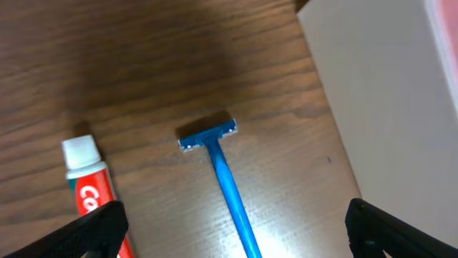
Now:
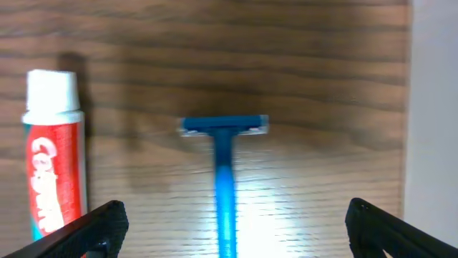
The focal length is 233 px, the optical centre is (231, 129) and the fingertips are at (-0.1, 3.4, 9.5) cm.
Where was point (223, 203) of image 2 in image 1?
[228, 189]
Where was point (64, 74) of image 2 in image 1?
[87, 137]
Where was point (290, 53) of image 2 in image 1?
[236, 73]
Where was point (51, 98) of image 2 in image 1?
[82, 156]
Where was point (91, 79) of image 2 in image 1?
[98, 136]
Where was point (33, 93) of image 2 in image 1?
[70, 156]
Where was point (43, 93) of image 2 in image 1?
[77, 154]
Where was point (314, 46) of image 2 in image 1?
[251, 64]
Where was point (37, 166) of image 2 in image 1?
[88, 208]
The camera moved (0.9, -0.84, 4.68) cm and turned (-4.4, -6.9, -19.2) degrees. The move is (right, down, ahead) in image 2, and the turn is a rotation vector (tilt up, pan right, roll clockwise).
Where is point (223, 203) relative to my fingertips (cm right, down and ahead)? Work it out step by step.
Match in image 1: (228, 189)
Lens distortion: small
Corrected for the turn = (228, 189) rotated by (4.4, 6.9, 19.2) degrees = (239, 171)
Shift in y = 171 − 203 = -32 px
Pixels from centre = 171 − 129 = 42 px
Depth = (focal length × move down − pixels from centre × move ahead) ÷ shift = (233 × (-0.84) − 42 × 4.68) ÷ (-32) = (-195.72 − 196.56) ÷ (-32) = -392.28 ÷ (-32) = 12.3 cm
Right of the camera = (x − centre x) × depth ÷ focal length = (223 − 231) × 12.3 ÷ 233 = -0.4 cm
Down from the camera = (y − centre y) × depth ÷ focal length = (203 − 129) × 12.3 ÷ 233 = 3.9 cm
Offset = (right, down, depth) − fingertips = (-0.4, 3.9, 12.3) − (-0.1, 3.4, 9.5) = (-0.3, 0.5, 2.8) cm
Between the fingers? no
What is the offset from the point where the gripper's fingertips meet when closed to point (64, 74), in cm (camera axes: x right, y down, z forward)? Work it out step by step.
Match in image 1: (87, 137)
Lens distortion: small
Corrected for the turn = (87, 137) rotated by (4.4, 6.9, 19.2) degrees = (130, 79)
Shift in x = 130 − 64 = 66 px
Pixels from centre = 130 − 231 = -101 px
Depth = (focal length × move right − pixels from centre × move ahead) ÷ shift = (233 × 0.9 − (-101) × 4.68) ÷ 66 = (209.7 − (-472.68)) ÷ 66 = 682.38 ÷ 66 = 10.3 cm
Right of the camera = (x − centre x) × depth ÷ focal length = (64 − 231) × 10.3 ÷ 233 = -7.4 cm
Down from the camera = (y − centre y) × depth ÷ focal length = (74 − 129) × 10.3 ÷ 233 = -2.4 cm
Offset = (right, down, depth) − fingertips = (-7.4, -2.4, 10.3) − (-0.1, 3.4, 9.5) = (-7.3, -5.8, 0.8) cm
Between the fingers? no
